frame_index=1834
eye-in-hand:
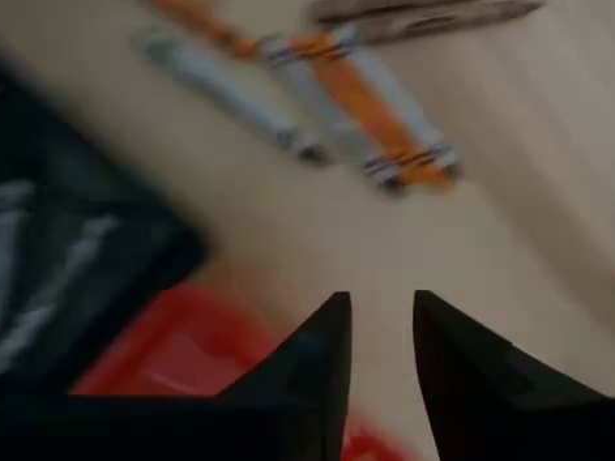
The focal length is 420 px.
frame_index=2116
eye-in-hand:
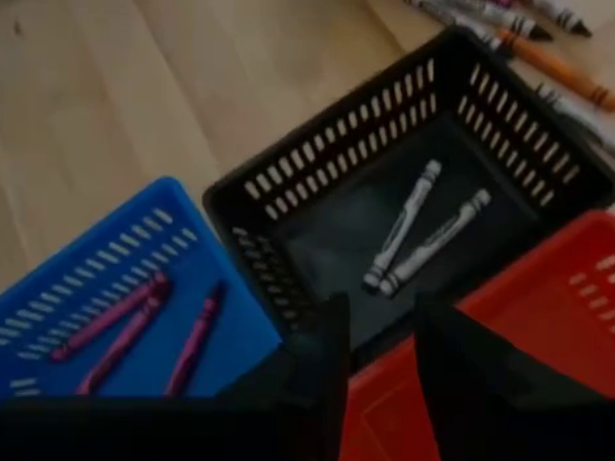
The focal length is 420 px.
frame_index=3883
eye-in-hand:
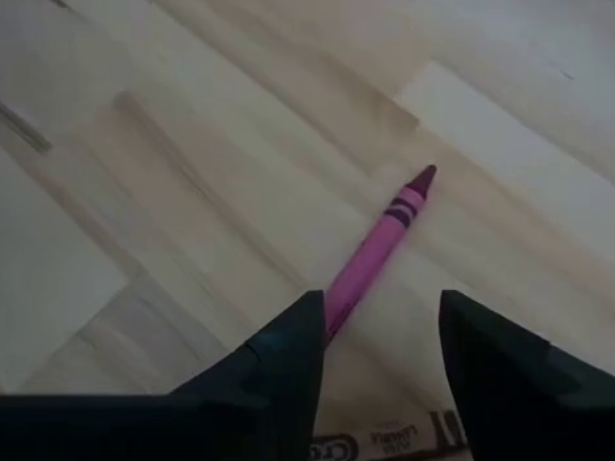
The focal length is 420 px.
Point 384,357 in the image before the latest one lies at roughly sixteen centimetres from the camera.
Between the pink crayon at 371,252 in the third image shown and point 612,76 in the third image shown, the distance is eleven centimetres.
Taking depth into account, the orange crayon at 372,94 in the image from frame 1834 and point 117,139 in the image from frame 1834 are eleven centimetres apart.
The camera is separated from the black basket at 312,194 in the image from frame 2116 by twenty-four centimetres.
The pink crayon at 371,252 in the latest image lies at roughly twelve centimetres from the camera.
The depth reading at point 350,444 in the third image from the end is eighteen centimetres.
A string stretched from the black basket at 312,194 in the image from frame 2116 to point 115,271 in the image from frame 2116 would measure eleven centimetres.
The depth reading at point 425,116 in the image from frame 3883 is fourteen centimetres.
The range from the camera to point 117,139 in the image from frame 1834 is nineteen centimetres.
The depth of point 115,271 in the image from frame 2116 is twenty-four centimetres.
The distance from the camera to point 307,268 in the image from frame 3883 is twelve centimetres.
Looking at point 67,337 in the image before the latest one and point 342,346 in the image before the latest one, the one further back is point 67,337 in the image before the latest one.
